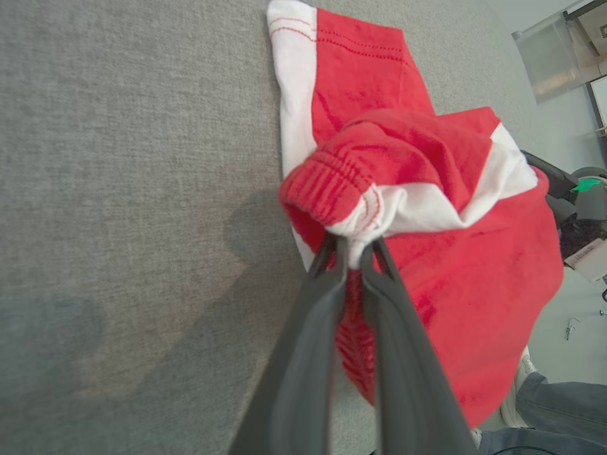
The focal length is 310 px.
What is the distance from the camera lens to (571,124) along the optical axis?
2.246 meters

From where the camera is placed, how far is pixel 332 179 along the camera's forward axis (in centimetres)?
8.9

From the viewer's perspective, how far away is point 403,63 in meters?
0.161

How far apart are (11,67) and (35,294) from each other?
68mm

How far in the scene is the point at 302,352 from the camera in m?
0.064

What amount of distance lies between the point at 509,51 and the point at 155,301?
57.4cm

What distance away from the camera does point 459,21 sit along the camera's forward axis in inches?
12.82

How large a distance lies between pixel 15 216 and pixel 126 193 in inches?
1.14

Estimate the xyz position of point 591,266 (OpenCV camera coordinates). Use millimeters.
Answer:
(199, 28, 189)

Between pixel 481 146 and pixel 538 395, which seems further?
pixel 538 395

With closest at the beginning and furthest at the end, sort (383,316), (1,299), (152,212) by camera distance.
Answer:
(383,316) → (1,299) → (152,212)

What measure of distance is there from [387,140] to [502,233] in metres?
0.080

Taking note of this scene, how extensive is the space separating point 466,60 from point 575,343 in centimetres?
171.3

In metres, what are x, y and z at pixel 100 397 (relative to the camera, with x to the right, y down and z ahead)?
(-0.064, 0.054, 0.103)

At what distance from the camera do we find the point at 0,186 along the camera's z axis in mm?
92

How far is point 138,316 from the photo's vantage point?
110 millimetres

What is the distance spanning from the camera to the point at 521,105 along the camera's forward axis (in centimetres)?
41.6

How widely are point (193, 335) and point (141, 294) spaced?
0.024 metres

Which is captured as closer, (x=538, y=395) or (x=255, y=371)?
(x=255, y=371)

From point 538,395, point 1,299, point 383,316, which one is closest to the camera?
point 383,316

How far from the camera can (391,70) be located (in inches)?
6.24

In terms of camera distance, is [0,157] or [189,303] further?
[189,303]

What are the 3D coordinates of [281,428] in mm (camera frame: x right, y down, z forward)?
(-4, 34, 52)
